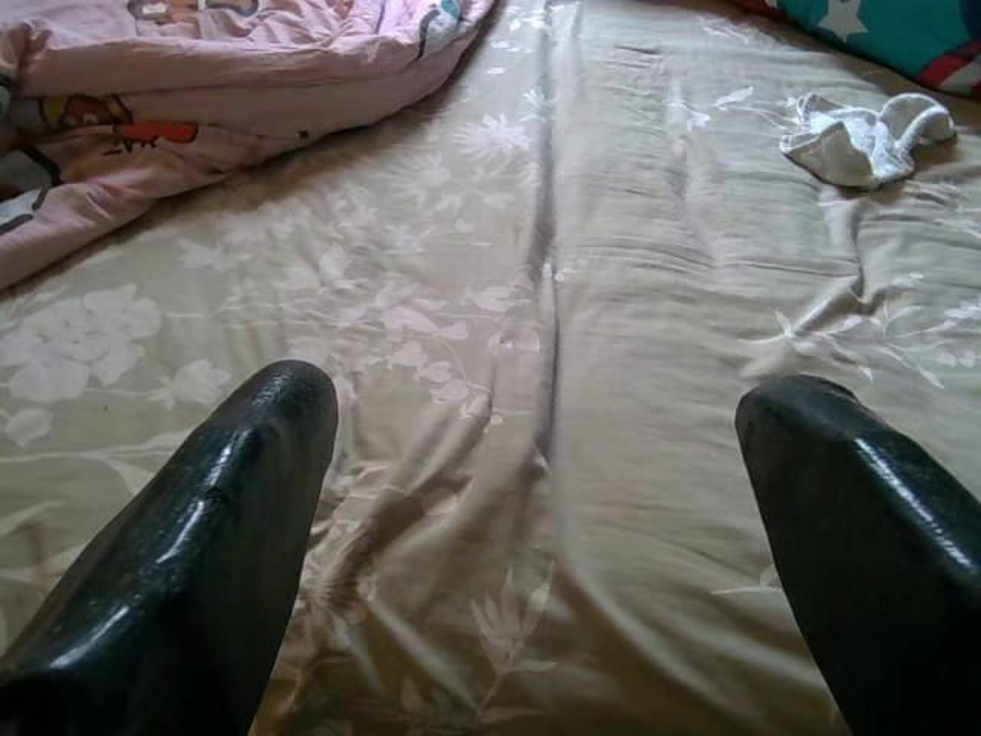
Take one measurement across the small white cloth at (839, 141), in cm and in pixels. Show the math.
Actual span ≈ 17.8 cm
Edges: (780, 141), (935, 141)
Span in the image = 935 − 780 = 155 px
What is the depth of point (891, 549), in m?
0.065
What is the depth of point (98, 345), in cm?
47.4
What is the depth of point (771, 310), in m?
0.527
